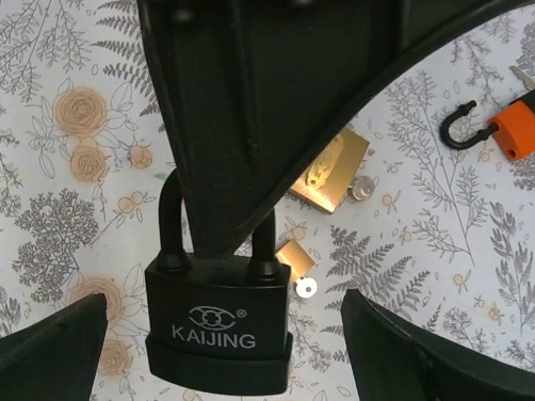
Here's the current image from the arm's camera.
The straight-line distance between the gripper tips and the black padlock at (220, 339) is 1.3 cm.
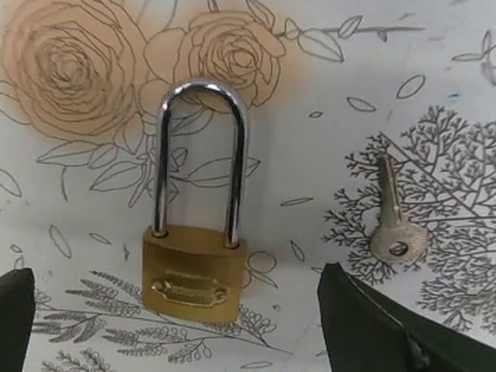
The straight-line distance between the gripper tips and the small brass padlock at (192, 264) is 1.0 cm.
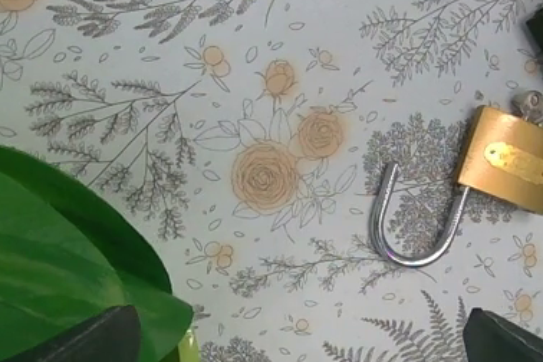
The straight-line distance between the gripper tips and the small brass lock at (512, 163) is 24.5 cm.
